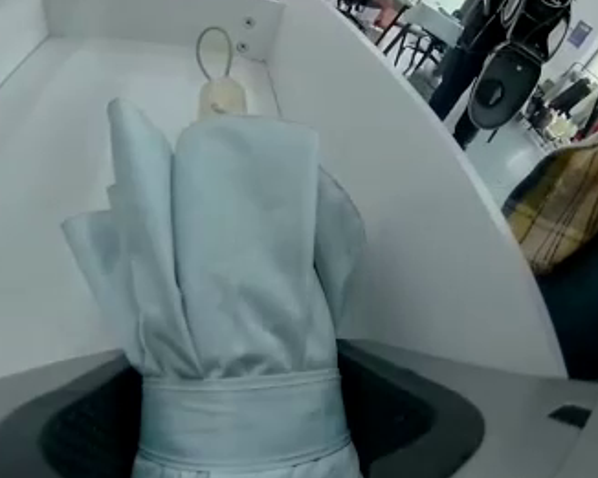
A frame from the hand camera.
The folded pale blue umbrella at (233,275) sits 0.085 m from the camera.
Between the spot at pixel (288,79) and the open white drawer at (15,184), the nearer to the camera turns out to be the open white drawer at (15,184).
The vector from the folded pale blue umbrella at (233,275) to the open white drawer at (15,184) has a length of 0.172 m.
The spot at pixel (230,286) has a depth from the camera of 0.085 m.
